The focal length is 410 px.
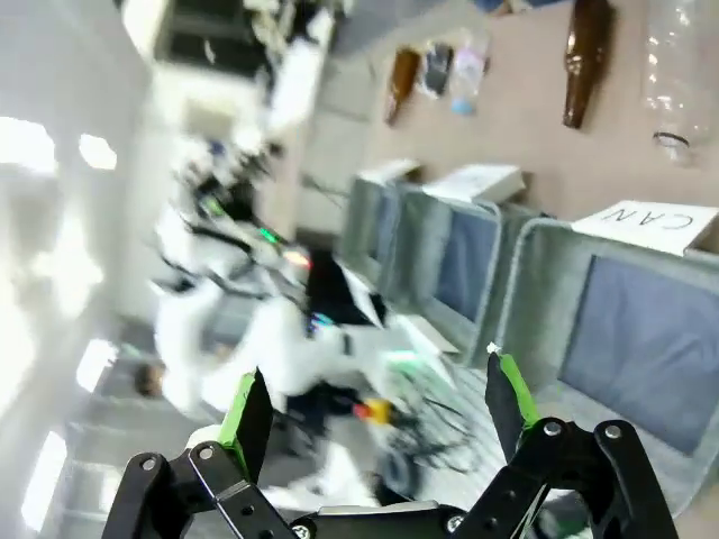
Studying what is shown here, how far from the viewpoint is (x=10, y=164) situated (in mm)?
1860

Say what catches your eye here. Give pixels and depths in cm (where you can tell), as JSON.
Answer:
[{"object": "dark can", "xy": [437, 67]}, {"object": "CAN basket", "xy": [528, 292], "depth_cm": 39.9}]

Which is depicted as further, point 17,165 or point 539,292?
point 17,165

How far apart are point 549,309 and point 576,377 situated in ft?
0.27

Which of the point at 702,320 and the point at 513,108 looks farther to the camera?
the point at 513,108

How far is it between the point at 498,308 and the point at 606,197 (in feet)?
0.57

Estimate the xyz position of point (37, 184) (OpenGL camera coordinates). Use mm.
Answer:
(-2253, 697, -2257)

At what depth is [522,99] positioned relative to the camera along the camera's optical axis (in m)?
0.51

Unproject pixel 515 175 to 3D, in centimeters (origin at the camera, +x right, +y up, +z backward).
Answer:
(20.0, 13.0, -46.4)

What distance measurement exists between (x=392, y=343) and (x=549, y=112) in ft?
1.94

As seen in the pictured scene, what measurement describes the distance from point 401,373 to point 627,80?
740 mm

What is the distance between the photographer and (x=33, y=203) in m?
2.22

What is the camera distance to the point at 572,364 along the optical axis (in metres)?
0.40

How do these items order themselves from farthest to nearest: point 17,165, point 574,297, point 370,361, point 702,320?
1. point 17,165
2. point 370,361
3. point 574,297
4. point 702,320

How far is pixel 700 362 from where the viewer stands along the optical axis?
249 mm

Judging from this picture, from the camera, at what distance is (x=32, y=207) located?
220.3cm

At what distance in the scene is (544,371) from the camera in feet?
1.36

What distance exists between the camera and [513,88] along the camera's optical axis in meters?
0.53
